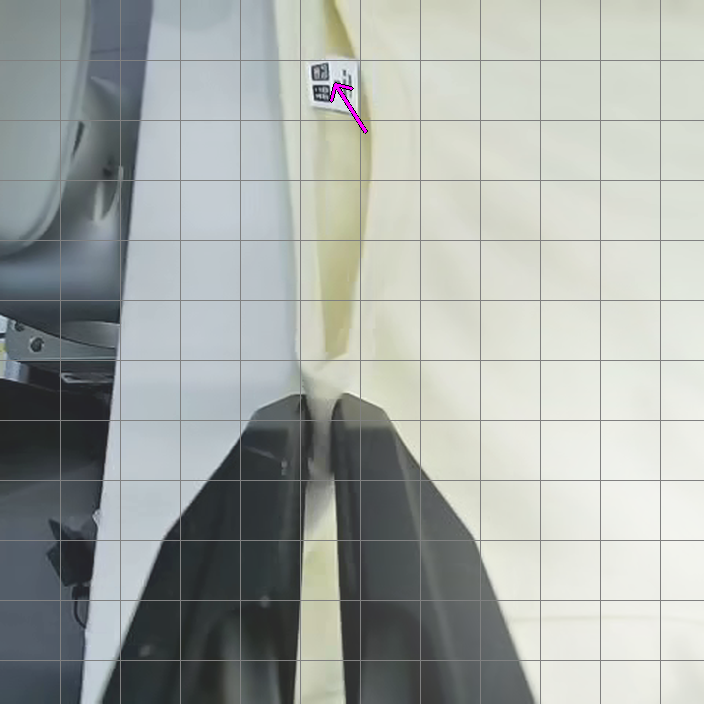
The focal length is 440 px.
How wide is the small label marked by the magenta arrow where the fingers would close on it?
About 1.7 cm, judging by the image.
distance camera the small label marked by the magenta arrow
About 15.1 cm from the camera.
